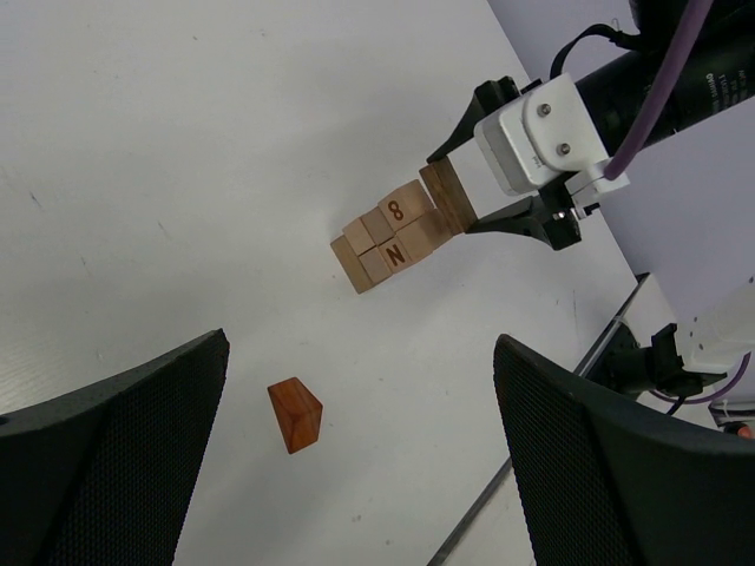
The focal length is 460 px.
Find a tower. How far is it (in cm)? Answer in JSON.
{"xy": [407, 226], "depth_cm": 39.2}
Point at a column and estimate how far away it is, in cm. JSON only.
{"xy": [448, 196], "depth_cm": 36.8}
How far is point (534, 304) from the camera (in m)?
0.646
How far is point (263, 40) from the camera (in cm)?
49.6
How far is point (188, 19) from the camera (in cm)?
44.9
